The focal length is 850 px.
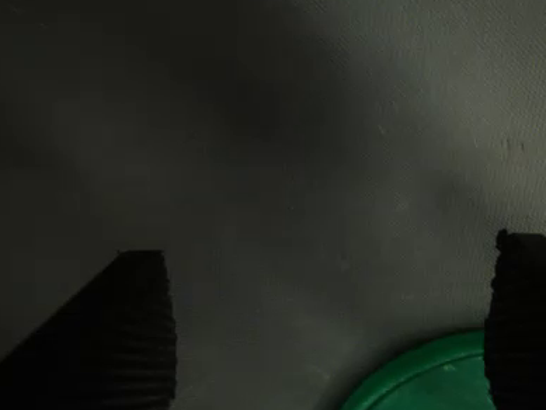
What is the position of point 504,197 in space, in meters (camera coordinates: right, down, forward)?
(0.048, -0.002, 0.174)

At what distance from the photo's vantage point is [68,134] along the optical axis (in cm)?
16.6

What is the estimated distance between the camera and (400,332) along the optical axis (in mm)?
188

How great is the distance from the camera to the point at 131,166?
169 mm

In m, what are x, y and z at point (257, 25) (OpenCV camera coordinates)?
(-0.003, -0.033, 0.157)

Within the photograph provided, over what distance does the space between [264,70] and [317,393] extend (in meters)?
0.077

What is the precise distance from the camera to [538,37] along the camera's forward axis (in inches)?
6.26

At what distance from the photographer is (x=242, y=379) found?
192 millimetres

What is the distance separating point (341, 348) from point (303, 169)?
44 millimetres

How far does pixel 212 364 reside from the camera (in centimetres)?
19.0

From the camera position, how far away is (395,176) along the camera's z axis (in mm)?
172

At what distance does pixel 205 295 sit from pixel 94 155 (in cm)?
3.8

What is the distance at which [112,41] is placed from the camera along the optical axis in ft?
0.517

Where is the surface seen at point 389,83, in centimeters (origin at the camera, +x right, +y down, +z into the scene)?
(2.2, -2.3, 16.3)

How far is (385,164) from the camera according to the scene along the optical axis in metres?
0.170

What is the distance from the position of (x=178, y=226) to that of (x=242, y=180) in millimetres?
16

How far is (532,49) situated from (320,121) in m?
0.043
